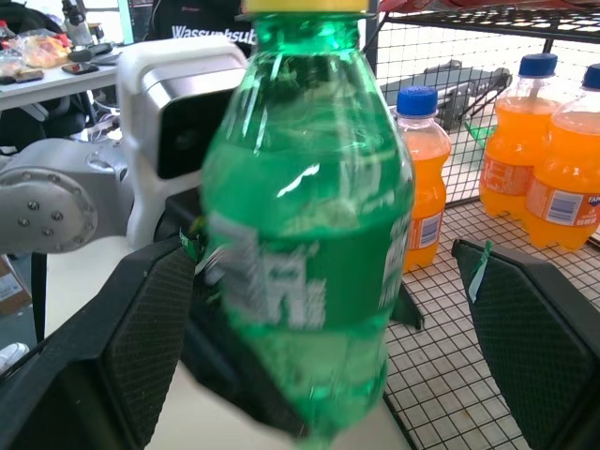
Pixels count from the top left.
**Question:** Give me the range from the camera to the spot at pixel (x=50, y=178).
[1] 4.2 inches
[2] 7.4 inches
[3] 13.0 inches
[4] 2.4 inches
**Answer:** 2

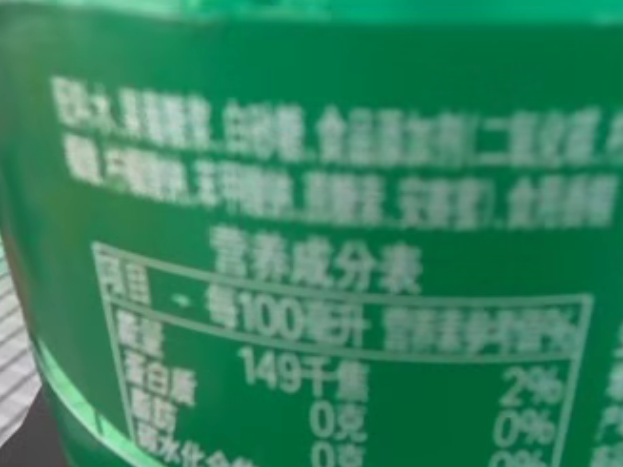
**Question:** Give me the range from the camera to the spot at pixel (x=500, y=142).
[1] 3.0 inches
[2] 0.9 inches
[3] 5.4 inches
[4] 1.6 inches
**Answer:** 4

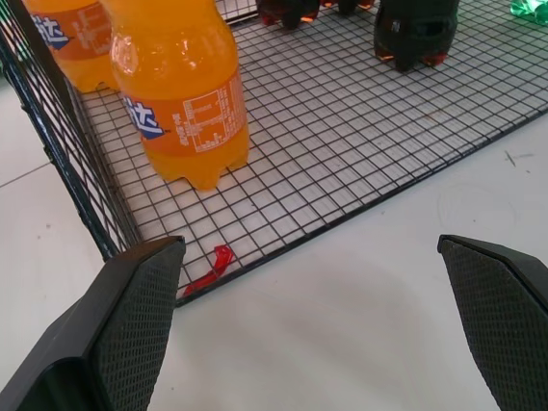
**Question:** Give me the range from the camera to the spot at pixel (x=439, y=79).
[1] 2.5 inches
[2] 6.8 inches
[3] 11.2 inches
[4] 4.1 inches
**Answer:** 3

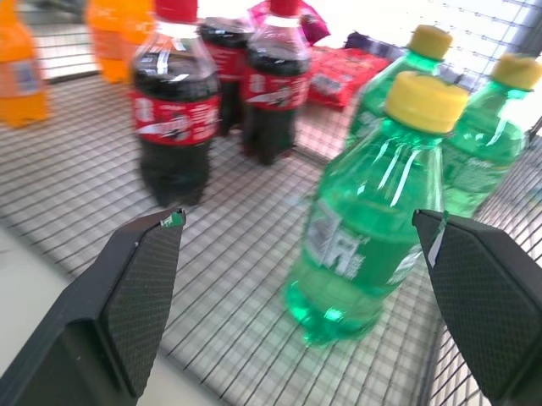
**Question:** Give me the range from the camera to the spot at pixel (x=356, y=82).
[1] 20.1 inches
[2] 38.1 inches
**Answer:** 1

